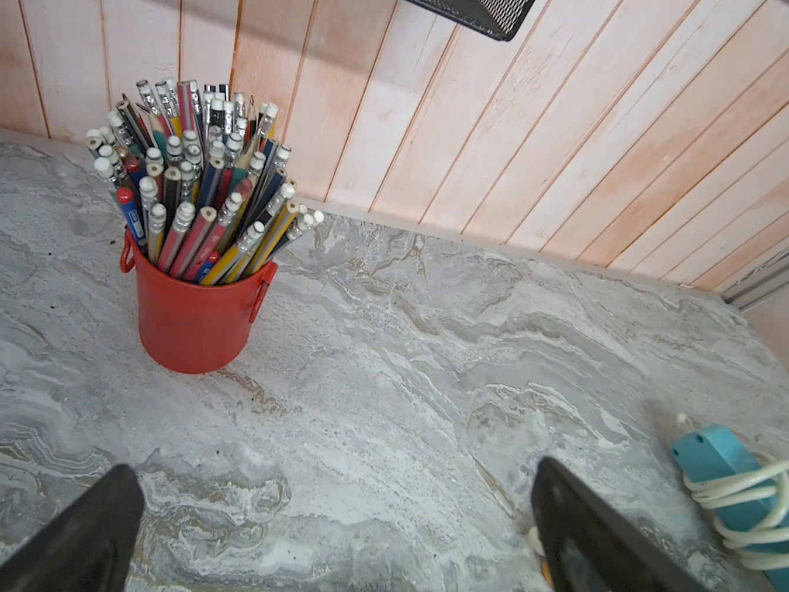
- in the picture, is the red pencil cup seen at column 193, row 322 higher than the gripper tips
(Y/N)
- Y
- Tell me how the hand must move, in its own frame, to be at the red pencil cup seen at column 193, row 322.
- 9.4 centimeters left; 6.5 centimeters down; 15.0 centimeters forward
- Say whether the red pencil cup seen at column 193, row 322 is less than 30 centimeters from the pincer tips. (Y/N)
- Y
